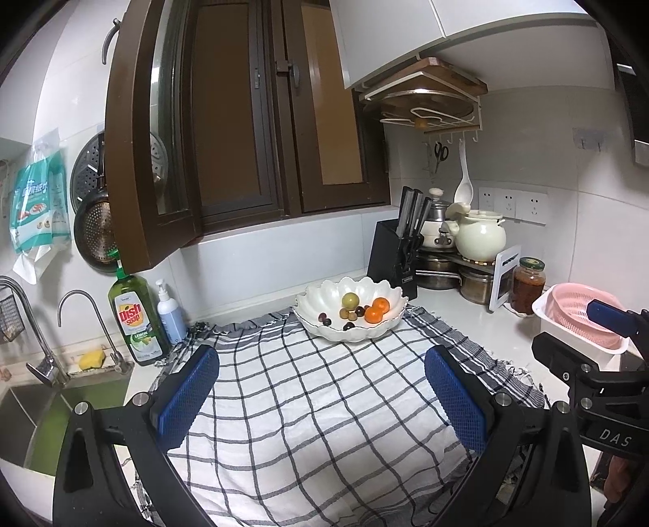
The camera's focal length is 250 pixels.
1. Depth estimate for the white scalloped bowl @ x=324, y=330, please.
Approximately 50.9 centimeters
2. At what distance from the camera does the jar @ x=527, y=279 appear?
Approximately 49.5 centimeters
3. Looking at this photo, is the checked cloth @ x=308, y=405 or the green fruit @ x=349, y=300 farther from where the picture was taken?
The green fruit
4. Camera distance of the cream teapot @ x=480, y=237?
Approximately 54.9 centimeters
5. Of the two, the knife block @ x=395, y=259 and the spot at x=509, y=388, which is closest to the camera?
The spot at x=509, y=388
